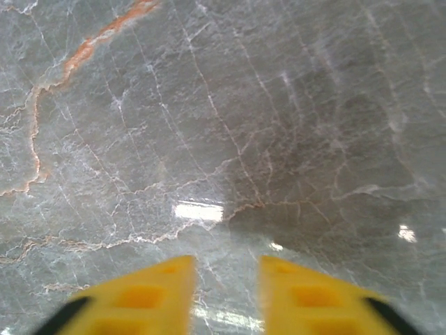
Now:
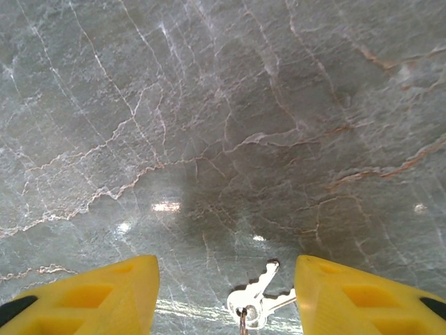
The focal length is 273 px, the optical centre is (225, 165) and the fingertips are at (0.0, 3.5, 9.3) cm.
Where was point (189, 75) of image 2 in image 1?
[305, 123]
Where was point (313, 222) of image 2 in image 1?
[420, 276]
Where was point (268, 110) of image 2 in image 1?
[386, 164]
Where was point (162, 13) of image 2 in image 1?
[286, 63]
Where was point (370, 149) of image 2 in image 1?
out of view
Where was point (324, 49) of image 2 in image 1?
out of view
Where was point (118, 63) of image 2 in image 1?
[231, 104]
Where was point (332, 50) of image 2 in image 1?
out of view
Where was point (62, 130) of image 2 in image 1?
[162, 161]
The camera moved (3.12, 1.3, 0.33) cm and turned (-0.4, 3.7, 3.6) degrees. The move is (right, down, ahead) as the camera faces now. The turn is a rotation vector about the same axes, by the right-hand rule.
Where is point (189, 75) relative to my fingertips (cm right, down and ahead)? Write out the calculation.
Match in image 1: (305, 123)
Lens distortion: small
Corrected for the turn = (305, 123) rotated by (0.4, -3.7, -3.6) degrees = (283, 117)
Parallax in x = 283 - 189 = 94 px
Pixels from centre = 283 - 225 = 58 px
Depth = (focal length * move right - pixels from centre * move ahead) / parallax = (273 * 3.12 - 58 * 0.33) / 94 = (851.76 - 19.14) / 94 = 832.62 / 94 = 8.9 cm
Right of the camera = (x - centre x) * depth / focal length = (189 - 225) * 8.9 / 273 = -1.2 cm
Down from the camera = (y - centre y) * depth / focal length = (75 - 165) * 8.9 / 273 = -2.9 cm
Offset = (right, down, depth) - fingertips = (-1.2, -2.9, 8.9) - (0.0, 3.5, 9.3) = (-1.2, -6.4, -0.4) cm
Would closing now pinch that exact spot? no
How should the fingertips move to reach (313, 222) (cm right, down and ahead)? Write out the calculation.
Match in image 1: (420, 276)
Lens distortion: small
Corrected for the turn = (420, 276) rotated by (0.4, -3.7, -3.6) degrees = (400, 258)
Parallax in x = 400 - 313 = 87 px
Pixels from centre = 400 - 225 = 175 px
Depth = (focal length * move right - pixels from centre * move ahead) / parallax = (273 * 3.12 - 175 * 0.33) / 87 = (851.76 - 57.75) / 87 = 794.01 / 87 = 9.1 cm
Right of the camera = (x - centre x) * depth / focal length = (313 - 225) * 9.1 / 273 = 2.9 cm
Down from the camera = (y - centre y) * depth / focal length = (222 - 165) * 9.1 / 273 = 1.9 cm
Offset = (right, down, depth) - fingertips = (2.9, 1.9, 9.1) - (0.0, 3.5, 9.3) = (2.9, -1.6, -0.2) cm
Would closing now pinch that exact spot? maybe
